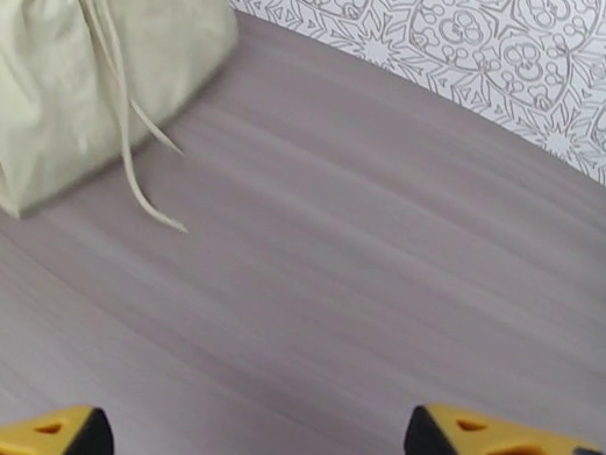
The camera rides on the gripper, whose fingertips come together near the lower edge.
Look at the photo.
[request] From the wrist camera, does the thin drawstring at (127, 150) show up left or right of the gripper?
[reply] left
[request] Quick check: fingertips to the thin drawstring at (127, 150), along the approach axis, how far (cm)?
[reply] approximately 27.2 cm
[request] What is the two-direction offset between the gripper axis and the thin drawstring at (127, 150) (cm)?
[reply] left by 10.8 cm / down by 5.1 cm
